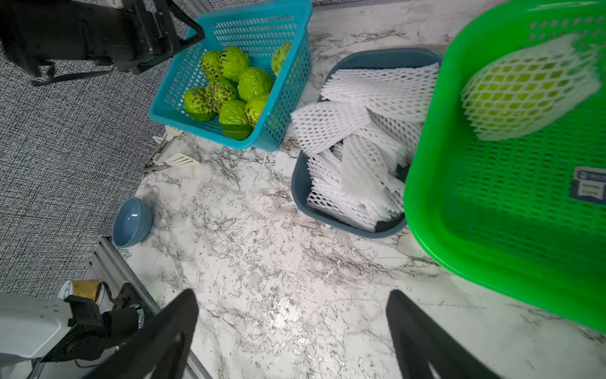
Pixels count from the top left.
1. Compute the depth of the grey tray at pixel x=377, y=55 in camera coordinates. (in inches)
around 12 inches
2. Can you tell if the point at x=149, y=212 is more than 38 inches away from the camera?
no
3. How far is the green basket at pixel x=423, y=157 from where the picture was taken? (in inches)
around 9 inches
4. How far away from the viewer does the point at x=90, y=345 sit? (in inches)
around 15 inches
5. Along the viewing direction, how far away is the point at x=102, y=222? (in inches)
around 26 inches
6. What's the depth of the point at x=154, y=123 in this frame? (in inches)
around 27 inches
